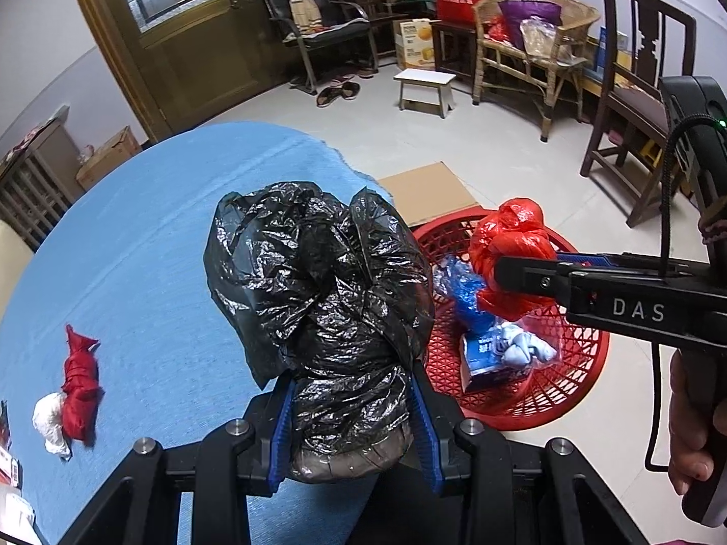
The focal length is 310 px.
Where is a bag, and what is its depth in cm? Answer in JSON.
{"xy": [323, 287], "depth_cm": 10.6}
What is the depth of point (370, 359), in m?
0.102
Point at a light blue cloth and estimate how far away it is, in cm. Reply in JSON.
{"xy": [119, 271], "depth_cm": 36.7}
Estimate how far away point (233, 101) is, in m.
2.144
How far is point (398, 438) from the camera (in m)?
0.098
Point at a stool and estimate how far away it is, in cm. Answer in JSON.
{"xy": [427, 87], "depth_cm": 144.4}
